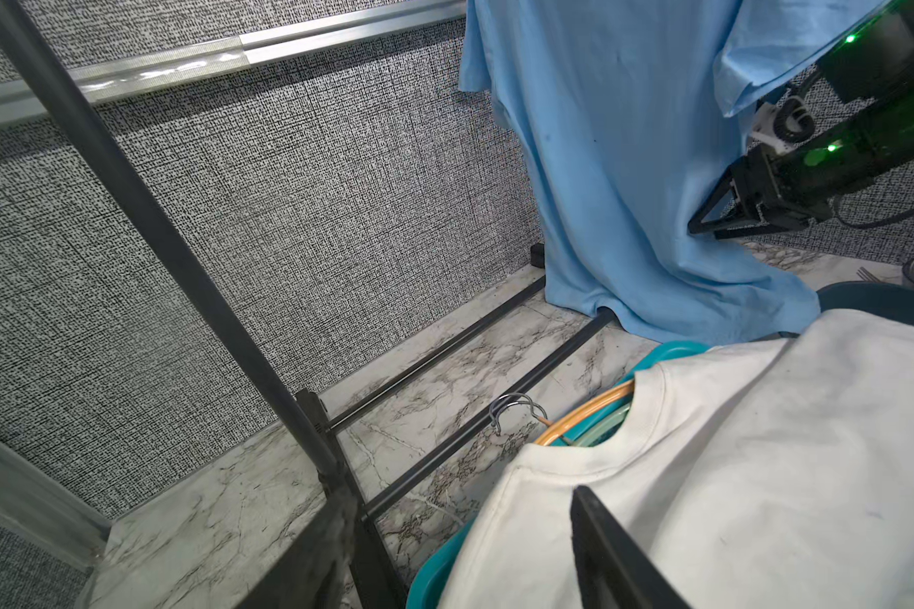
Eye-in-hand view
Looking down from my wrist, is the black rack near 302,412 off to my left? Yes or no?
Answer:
yes
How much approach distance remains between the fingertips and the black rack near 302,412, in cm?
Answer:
The black rack near 302,412: 21.6 centimetres.
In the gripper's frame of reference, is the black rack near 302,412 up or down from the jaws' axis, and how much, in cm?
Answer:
It's 16.8 centimetres down.
